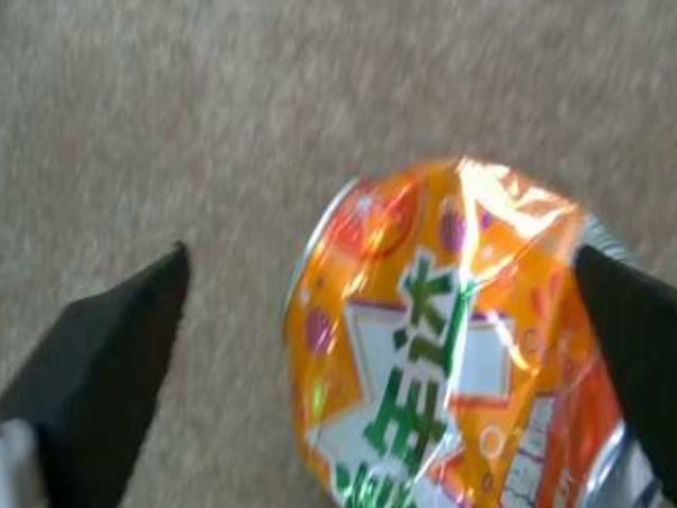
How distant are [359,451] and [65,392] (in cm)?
6.7

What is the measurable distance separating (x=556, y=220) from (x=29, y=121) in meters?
0.33

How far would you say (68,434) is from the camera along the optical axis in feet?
0.24

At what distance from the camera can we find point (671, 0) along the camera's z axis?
16.2 cm

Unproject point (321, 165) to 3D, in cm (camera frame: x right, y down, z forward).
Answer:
(-0.7, -2.7, 21.5)

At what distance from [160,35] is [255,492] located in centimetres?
19.2

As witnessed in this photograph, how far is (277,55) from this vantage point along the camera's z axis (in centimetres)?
23.9

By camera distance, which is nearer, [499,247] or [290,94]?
[499,247]

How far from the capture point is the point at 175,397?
228mm

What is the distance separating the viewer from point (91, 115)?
299mm

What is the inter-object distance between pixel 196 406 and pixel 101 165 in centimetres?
12.8

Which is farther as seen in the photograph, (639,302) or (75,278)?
(75,278)

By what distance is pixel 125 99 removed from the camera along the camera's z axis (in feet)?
0.94

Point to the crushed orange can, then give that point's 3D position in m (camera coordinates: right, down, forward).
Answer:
[457,380], at (0.027, 0.021, 0.115)

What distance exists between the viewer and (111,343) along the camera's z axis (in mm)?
89

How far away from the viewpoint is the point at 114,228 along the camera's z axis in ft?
0.89

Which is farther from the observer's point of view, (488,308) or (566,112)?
(566,112)

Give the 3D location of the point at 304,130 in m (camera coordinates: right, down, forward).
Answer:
(-0.015, -0.040, 0.223)
